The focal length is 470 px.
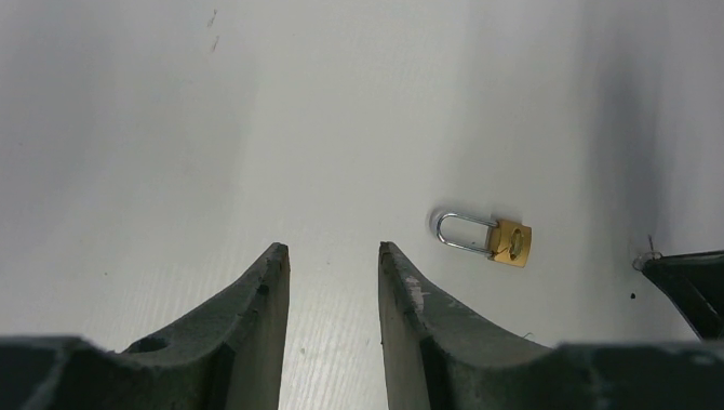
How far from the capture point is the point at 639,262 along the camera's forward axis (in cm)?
38.4

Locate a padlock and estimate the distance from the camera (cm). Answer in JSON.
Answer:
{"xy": [511, 241], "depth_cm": 33.6}

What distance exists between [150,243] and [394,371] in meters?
0.22

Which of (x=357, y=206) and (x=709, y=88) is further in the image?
(x=709, y=88)

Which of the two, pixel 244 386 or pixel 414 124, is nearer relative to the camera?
pixel 244 386

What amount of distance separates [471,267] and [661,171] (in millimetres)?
193

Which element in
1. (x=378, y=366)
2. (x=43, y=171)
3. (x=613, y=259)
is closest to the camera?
(x=43, y=171)

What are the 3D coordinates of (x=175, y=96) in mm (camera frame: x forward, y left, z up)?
(280, 115, 67)

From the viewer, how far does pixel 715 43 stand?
0.42m

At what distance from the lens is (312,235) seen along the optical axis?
0.996 feet

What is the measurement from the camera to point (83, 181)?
26.3 cm

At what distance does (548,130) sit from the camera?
0.36 meters

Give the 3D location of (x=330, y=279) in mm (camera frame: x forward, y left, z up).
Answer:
(306, 21, -49)

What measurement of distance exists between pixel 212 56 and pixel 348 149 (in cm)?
10.5

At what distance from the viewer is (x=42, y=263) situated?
255 mm

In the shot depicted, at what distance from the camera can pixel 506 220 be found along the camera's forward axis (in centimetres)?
34.0

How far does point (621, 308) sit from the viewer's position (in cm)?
37.8

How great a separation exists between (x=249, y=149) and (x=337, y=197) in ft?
0.21
